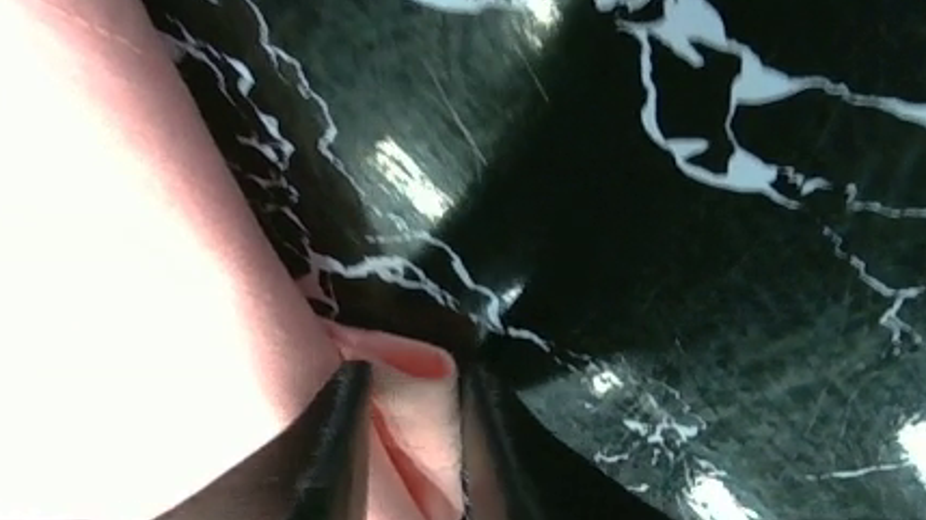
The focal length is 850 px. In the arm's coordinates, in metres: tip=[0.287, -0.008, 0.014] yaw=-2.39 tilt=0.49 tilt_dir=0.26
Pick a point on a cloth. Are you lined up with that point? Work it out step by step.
Cloth: pixel (16, 309)
Going straight down, the gripper lands at: (424, 366)
Gap right in the image ≈ -0.096 m
Gap up in the image ≈ -0.014 m (measured in the arm's xy plane; from this camera angle, the point appears above the landing spot)
Image right, in the arm's axes = (cos(yaw), sin(yaw)) = (cos(-2.39), sin(-2.39)) = (-0.731, -0.683)
Image up, in the arm's axes = (-sin(yaw), cos(yaw)) = (0.683, -0.731)
Move = gap right × image right + gap up × image up = -0.096 × (-0.731, -0.683) + (-0.014) × (0.683, -0.731) = (0.061, 0.076) m
New position = tip + move = (0.287, -0.008) + (0.061, 0.076) = (0.348, 0.068) m
Distance to move = √(0.061² + 0.076²) = 0.097 m
Lined up (within 0.02 m)? 0.097 ≥ 0.02, so no
